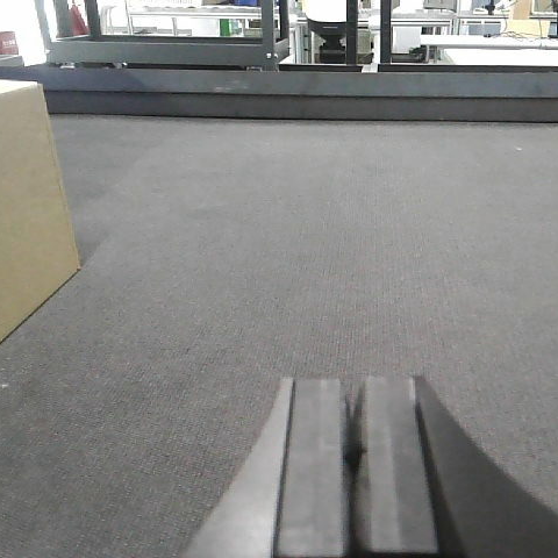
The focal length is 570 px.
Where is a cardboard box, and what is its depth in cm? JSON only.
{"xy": [24, 241], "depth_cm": 40.9}
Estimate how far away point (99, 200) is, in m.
0.631
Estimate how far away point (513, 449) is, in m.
0.299
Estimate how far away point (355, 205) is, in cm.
61.5
